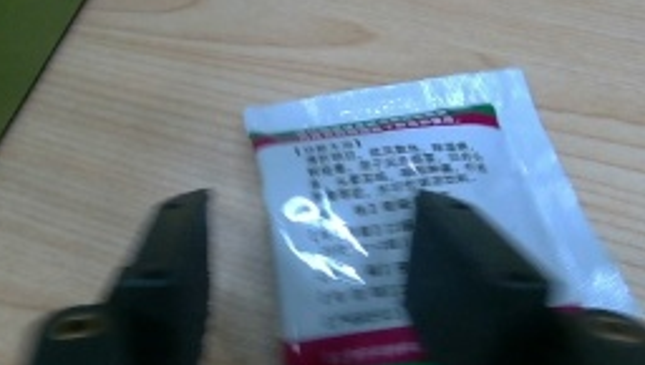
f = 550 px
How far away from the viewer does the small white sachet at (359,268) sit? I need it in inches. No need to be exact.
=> 4 in
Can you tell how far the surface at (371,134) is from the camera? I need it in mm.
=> 129 mm
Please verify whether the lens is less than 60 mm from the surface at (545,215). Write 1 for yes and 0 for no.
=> 0
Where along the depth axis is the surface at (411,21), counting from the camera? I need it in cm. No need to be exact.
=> 16 cm
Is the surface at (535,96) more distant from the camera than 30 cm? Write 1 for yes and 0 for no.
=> 0
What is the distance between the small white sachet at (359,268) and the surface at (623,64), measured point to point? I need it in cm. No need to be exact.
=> 10 cm
